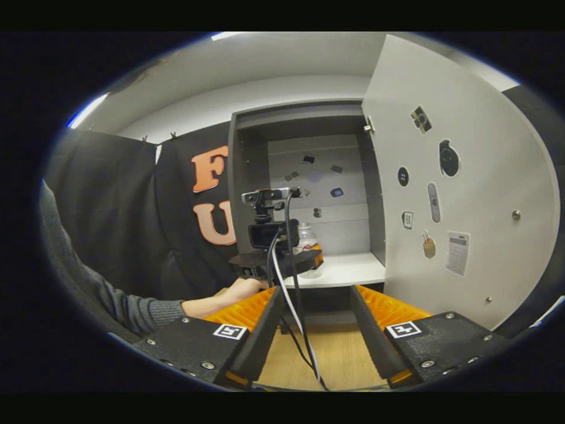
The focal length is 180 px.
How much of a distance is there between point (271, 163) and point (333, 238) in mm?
469

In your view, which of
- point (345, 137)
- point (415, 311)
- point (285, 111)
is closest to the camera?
point (415, 311)

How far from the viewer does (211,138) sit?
2.849 ft

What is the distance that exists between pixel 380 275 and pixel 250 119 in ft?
2.256

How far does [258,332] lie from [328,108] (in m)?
0.594

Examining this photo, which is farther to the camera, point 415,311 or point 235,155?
point 235,155

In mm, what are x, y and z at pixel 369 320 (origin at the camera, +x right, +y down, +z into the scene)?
(48, 72, 76)

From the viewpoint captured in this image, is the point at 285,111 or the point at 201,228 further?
the point at 201,228

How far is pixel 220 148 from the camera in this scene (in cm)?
87.3

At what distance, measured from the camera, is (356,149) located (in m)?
0.694

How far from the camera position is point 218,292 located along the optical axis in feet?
3.083

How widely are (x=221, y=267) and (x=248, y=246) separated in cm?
54.6

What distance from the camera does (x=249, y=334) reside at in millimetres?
72

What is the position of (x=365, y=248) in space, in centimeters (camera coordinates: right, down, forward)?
(37.9, 19.0, 74.0)

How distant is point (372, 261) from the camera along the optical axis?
0.590 meters

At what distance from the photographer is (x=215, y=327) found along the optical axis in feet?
0.227

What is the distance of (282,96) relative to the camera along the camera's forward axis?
3.004ft

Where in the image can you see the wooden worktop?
(336, 359)
